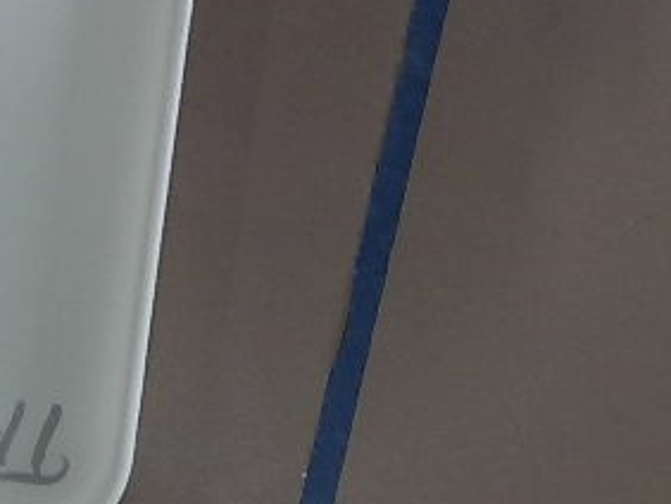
What's the distance from my viewpoint to the point at x=515, y=24?
[A] 0.572 meters
[B] 0.329 meters
[C] 0.995 meters
[D] 0.190 meters
B

Could you check if the point at x=22, y=253 is closer to the camera than 0.49 meters?
[A] No
[B] Yes
B

Depth to the point at x=607, y=443, please.
[A] 1.630 meters
[B] 0.351 meters
[C] 0.585 meters
[D] 0.977 meters
B

How far back from the lens is the point at x=127, y=326?
[A] 0.330 meters
[B] 0.169 meters
A

How far does the camera sit from the point at x=65, y=424?
[A] 0.120 meters
[B] 0.169 meters
[C] 0.238 meters
[D] 0.334 meters
D

What's the distance from my viewpoint to the point at x=189, y=471?
[A] 0.183 meters
[B] 0.340 meters
B

How far away does the point at x=669, y=402 sit from the point where this was shot?
[A] 0.351 meters
[B] 1.031 meters
[C] 1.766 meters
[D] 0.601 meters
A

